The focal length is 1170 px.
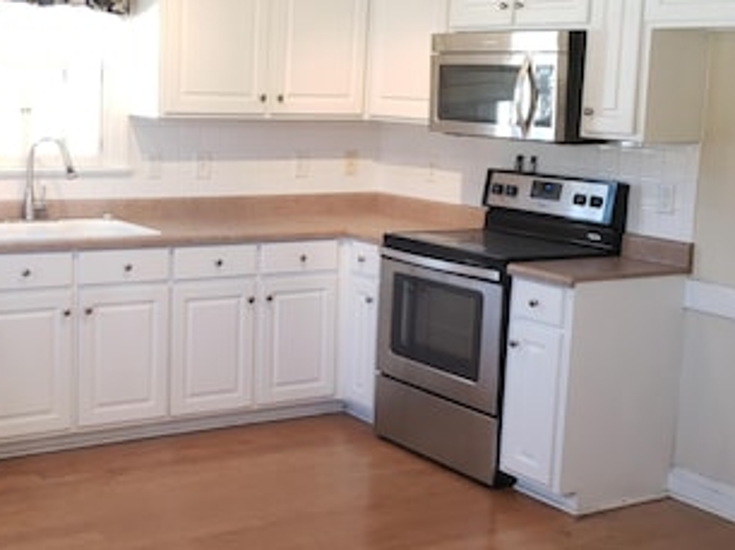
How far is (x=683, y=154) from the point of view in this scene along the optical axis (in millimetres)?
4479

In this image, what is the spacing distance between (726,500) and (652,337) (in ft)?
2.11

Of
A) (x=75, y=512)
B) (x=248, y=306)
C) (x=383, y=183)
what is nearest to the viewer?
(x=75, y=512)

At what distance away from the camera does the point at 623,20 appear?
430 centimetres

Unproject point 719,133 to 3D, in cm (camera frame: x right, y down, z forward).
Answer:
(125, -51, 437)

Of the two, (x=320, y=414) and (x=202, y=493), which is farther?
(x=320, y=414)

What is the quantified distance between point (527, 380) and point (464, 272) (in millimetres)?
472

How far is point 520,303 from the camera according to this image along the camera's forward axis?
4.35 metres

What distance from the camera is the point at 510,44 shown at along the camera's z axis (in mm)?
4630

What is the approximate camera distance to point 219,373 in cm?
494

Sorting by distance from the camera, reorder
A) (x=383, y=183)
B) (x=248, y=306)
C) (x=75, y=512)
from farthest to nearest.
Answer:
(x=383, y=183)
(x=248, y=306)
(x=75, y=512)

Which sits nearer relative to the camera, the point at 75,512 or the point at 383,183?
the point at 75,512

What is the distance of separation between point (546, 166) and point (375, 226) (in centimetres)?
82

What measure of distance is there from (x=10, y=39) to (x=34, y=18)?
0.47 feet

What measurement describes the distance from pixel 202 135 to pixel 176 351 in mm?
1133

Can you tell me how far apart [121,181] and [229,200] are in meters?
0.55

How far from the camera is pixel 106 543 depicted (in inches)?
149

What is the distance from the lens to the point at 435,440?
4735 millimetres

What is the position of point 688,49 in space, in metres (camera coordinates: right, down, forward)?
(1.13, -0.81, 4.33)

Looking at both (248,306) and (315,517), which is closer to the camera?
(315,517)

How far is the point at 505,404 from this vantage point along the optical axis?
4.44m

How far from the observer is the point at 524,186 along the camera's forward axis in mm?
5001

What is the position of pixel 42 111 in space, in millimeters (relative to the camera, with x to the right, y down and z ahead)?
(-1410, -709, 4956)
